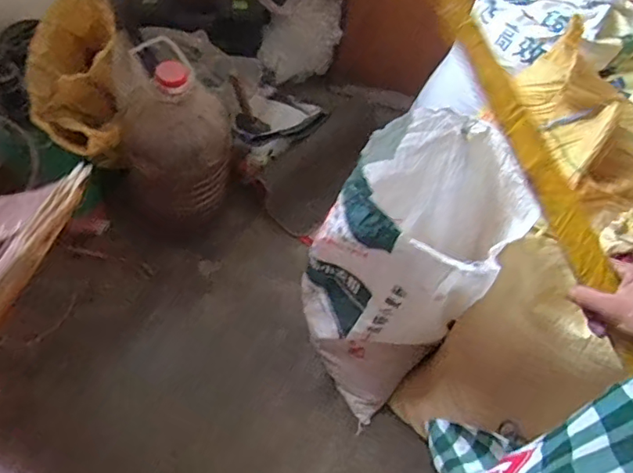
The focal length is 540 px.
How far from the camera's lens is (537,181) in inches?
22.05

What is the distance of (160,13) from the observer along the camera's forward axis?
1621 mm

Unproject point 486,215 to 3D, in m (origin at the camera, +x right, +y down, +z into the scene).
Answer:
(0.319, -0.040, 1.004)

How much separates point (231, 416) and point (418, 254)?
72.0 centimetres

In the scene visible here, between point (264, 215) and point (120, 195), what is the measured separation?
15.11 inches

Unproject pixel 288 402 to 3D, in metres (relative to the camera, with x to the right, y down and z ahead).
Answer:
(-0.067, 0.392, 1.266)

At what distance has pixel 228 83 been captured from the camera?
1.495 m

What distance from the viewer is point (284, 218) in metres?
1.481

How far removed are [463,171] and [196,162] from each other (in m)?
0.636

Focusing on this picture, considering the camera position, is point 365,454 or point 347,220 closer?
point 347,220

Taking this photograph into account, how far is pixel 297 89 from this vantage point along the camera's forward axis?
1774 millimetres

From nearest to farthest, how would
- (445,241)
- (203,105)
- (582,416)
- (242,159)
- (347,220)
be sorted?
(582,416)
(347,220)
(445,241)
(203,105)
(242,159)

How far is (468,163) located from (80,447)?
100.0 centimetres

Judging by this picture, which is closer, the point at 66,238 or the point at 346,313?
the point at 346,313

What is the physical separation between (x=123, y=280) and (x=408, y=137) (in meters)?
0.798

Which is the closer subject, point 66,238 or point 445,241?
point 445,241

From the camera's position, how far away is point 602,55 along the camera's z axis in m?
1.109

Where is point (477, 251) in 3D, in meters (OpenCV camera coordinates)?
(0.319, 0.029, 1.057)

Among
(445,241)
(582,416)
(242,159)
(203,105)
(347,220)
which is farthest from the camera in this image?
(242,159)

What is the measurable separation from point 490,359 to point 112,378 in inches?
32.13

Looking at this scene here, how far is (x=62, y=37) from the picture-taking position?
1185mm

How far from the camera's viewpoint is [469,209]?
100.0 centimetres

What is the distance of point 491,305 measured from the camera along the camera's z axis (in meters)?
0.946
